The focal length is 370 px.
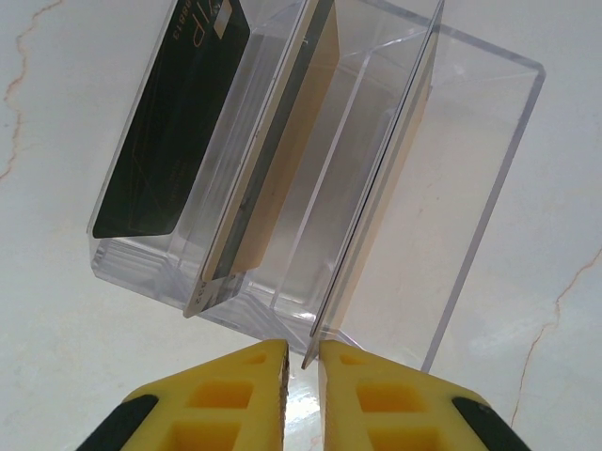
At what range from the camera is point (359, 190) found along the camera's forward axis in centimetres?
16.3

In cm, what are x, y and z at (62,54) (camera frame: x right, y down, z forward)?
(-8.9, -6.5, 13.8)

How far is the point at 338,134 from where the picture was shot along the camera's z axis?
159mm

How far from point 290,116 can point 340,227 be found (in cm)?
6.7

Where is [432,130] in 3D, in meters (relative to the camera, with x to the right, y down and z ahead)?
(0.060, -0.043, 0.167)

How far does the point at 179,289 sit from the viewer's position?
0.154 m

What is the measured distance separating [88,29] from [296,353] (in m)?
0.156

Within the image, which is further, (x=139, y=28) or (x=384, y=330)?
(x=384, y=330)

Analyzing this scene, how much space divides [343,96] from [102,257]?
0.120 metres

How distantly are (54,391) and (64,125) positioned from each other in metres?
0.107

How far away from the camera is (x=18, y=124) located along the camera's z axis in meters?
0.138

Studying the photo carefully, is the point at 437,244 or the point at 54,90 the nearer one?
the point at 54,90

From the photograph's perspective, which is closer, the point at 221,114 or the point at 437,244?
the point at 221,114

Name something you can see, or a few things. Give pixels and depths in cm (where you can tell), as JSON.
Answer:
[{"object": "thin tan card", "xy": [374, 214]}, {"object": "clear tray", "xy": [490, 160]}, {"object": "gold card", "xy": [283, 160]}, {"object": "black card", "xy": [174, 123], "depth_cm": 11.5}]

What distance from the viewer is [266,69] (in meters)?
0.152

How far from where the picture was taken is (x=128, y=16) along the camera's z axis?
0.462ft

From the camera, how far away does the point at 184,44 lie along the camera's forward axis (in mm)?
104

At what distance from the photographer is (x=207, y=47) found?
117 millimetres
